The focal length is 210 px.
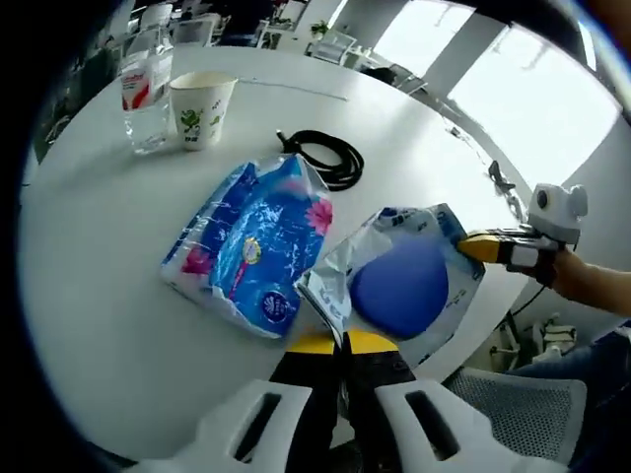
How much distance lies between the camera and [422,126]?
1.975 feet

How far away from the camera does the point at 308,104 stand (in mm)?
337

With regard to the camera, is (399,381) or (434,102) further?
(434,102)

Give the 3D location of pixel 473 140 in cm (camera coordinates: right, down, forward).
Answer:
(113.4, -83.8, 127.5)

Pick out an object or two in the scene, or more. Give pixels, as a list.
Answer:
- white tabletop [89, 296]

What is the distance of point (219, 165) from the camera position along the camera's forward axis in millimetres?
185

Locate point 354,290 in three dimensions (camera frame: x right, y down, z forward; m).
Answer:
(0.015, 0.036, 0.157)

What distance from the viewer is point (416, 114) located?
2.260 feet

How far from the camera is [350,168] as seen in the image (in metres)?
0.26

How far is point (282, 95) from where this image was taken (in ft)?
1.07

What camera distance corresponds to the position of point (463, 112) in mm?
1738

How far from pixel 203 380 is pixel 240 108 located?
13.63 inches

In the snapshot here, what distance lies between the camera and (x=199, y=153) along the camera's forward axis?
0.597 ft

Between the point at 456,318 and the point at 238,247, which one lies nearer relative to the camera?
the point at 238,247

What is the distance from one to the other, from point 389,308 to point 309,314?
6.4 centimetres

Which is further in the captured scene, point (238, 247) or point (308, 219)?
point (308, 219)

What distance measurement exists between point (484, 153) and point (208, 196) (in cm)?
177.8

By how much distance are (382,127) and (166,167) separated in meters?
0.42
